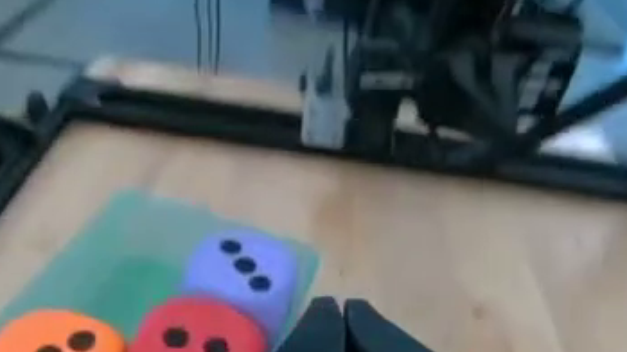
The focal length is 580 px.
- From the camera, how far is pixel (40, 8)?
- Its depth is about 3133 millimeters.
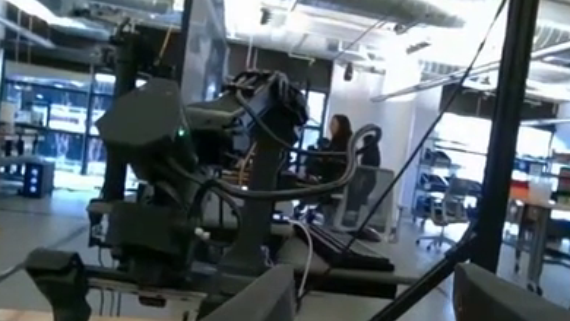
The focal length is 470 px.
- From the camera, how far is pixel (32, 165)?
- Its depth is about 5780 millimeters.
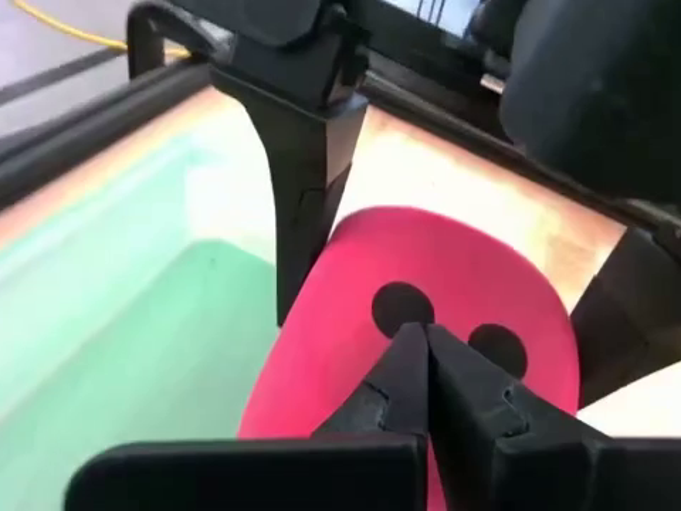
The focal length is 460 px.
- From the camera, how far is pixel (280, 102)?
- Its depth is about 93 millimeters.
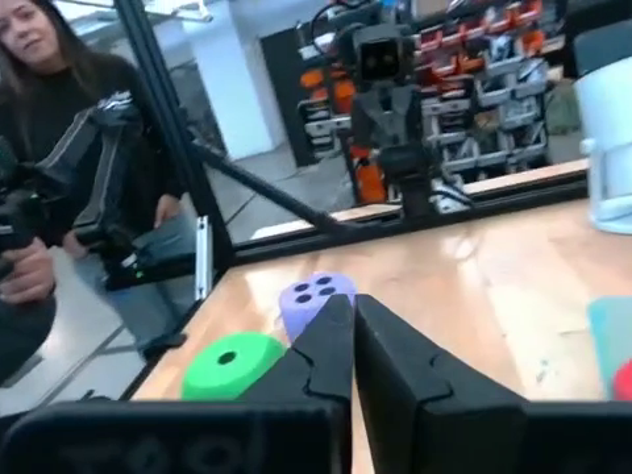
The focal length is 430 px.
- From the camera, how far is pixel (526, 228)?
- Its depth is about 606 millimeters.
